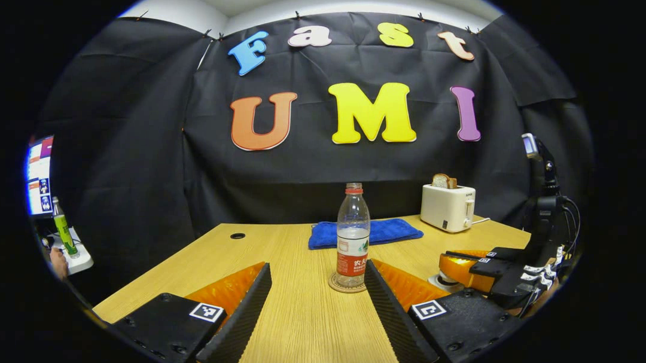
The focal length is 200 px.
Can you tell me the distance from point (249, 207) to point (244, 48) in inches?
36.75

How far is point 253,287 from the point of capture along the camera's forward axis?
3.88 inches

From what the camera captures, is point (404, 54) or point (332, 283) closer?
point (332, 283)

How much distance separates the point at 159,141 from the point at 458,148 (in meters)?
1.230

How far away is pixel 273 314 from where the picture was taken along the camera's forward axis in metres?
0.214

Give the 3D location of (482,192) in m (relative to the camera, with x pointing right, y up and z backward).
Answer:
(0.713, -0.051, -0.634)

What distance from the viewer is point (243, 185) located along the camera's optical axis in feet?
2.256

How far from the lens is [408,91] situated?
26.67 inches

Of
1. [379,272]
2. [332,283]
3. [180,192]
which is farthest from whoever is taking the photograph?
[180,192]

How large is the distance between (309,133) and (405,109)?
41.2 centimetres

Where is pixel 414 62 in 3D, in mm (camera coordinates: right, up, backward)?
(439, 651, -671)

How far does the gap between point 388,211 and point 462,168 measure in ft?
1.336

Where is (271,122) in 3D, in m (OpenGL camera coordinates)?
(-0.201, 0.261, -0.695)

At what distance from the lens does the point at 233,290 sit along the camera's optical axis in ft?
0.301

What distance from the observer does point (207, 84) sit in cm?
67.8

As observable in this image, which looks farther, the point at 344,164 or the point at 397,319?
the point at 344,164

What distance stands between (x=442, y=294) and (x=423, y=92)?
86.9 cm

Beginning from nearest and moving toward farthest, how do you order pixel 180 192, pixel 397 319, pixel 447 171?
1. pixel 397 319
2. pixel 180 192
3. pixel 447 171

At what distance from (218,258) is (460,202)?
69.9cm

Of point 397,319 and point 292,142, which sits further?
point 292,142

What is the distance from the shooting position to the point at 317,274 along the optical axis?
0.345 m

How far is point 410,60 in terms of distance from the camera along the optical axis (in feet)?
2.213

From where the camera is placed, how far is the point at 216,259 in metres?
0.374
